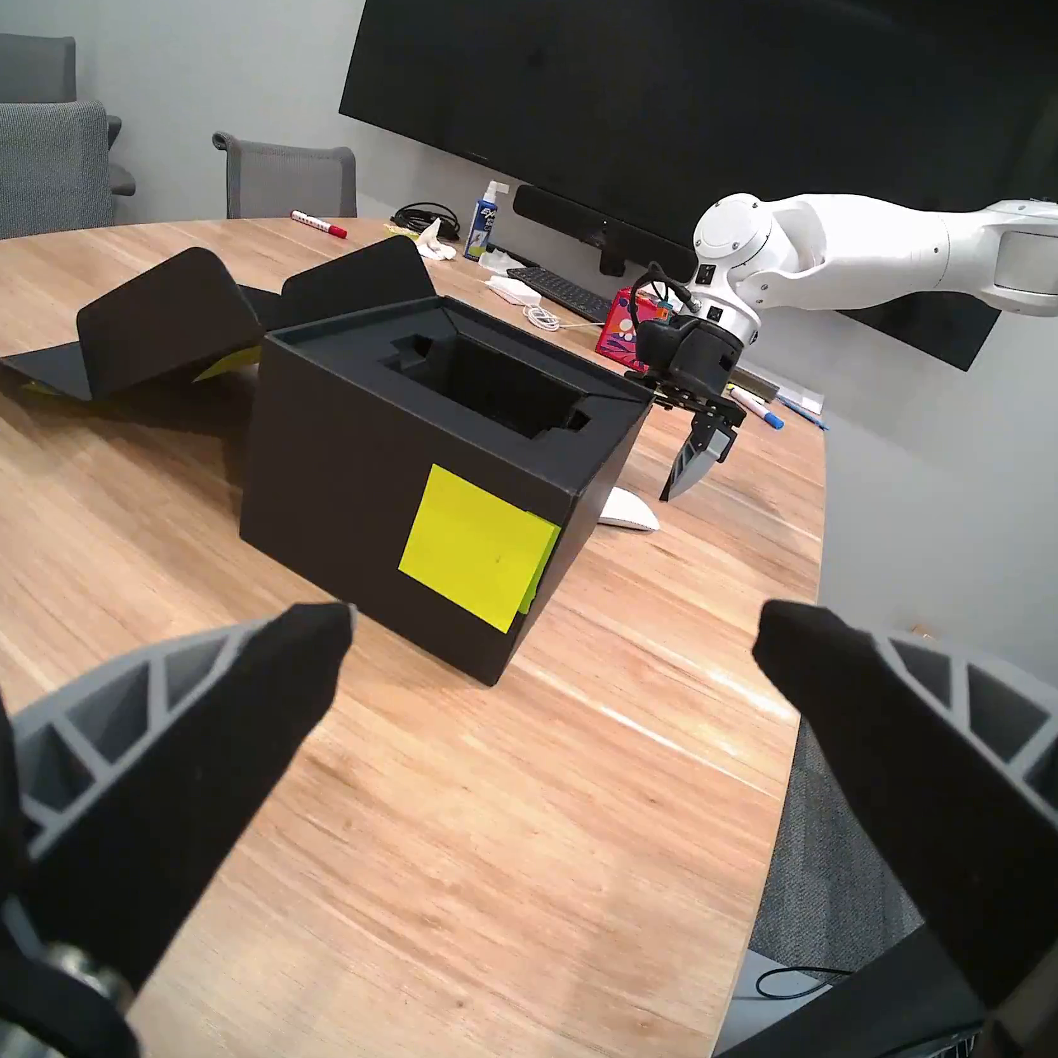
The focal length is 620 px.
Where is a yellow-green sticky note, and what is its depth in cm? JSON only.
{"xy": [480, 556], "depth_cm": 34.8}
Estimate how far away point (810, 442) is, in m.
1.121
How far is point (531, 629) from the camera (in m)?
0.442
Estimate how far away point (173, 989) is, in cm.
18.9
